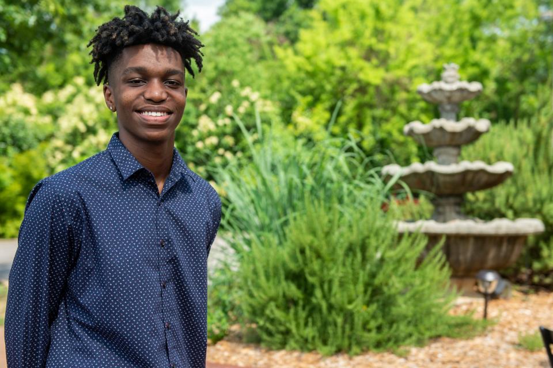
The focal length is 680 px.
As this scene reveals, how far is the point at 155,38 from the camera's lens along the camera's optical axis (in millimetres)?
1918

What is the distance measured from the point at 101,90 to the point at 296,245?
8.73 meters

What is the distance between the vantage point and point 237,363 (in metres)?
4.96

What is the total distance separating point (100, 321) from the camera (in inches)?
71.0

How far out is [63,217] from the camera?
5.88ft

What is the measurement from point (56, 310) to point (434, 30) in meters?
14.8

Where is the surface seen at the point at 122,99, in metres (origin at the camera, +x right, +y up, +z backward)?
(-0.43, 0.24, -1.92)

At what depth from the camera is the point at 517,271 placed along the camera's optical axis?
27.9 feet

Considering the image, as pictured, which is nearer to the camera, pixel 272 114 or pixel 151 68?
pixel 151 68

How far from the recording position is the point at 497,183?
7.27m

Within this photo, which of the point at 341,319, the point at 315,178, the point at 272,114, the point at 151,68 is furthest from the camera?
the point at 272,114

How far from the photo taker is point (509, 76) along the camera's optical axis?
622 inches

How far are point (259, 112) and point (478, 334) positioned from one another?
6.43 metres

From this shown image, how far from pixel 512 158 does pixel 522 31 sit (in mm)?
8459

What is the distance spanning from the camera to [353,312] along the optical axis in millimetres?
4984

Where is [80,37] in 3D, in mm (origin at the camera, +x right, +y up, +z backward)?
(-3449, 2588, -11945)

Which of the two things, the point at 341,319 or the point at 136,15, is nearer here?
the point at 136,15

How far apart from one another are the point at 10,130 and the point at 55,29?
612 cm

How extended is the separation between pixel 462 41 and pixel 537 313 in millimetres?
9897

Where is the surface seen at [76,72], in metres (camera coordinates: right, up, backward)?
(-6.92, 3.86, -23.55)

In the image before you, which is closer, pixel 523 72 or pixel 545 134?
pixel 545 134

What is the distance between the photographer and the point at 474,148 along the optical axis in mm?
8703

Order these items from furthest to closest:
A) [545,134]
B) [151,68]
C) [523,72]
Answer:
[523,72] > [545,134] > [151,68]
